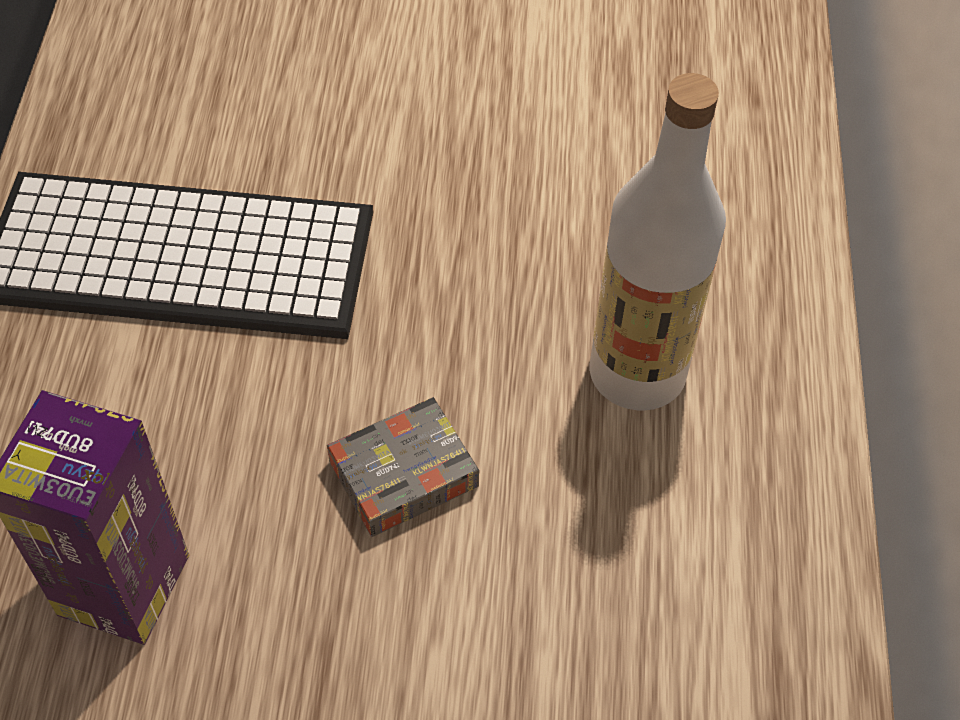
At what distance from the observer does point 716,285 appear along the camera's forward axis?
112.9cm

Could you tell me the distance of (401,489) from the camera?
38.98 inches

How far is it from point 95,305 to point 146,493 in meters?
0.27

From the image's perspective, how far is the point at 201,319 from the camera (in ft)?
3.58

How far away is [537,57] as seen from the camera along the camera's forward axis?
1.27 meters

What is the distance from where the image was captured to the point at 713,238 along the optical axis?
0.91 metres

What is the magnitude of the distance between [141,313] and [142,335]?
0.02 meters

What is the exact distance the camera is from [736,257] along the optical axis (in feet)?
3.76

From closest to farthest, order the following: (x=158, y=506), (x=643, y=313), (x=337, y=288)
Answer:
(x=158, y=506)
(x=643, y=313)
(x=337, y=288)

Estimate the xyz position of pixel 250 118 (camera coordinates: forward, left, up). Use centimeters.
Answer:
(122.4, 20.2, 21.2)

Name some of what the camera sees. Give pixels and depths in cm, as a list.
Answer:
- box [403, 466]: 100.1 cm
- bottle [660, 259]: 90.8 cm

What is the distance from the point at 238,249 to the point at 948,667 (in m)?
0.62

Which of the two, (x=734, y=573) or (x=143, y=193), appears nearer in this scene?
(x=734, y=573)

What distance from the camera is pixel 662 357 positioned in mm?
1003

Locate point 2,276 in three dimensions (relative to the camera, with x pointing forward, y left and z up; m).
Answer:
(1.102, 0.378, 0.066)

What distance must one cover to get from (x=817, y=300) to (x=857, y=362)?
6.4 centimetres

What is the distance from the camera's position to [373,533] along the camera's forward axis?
0.99 metres

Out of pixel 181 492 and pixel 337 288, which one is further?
pixel 337 288
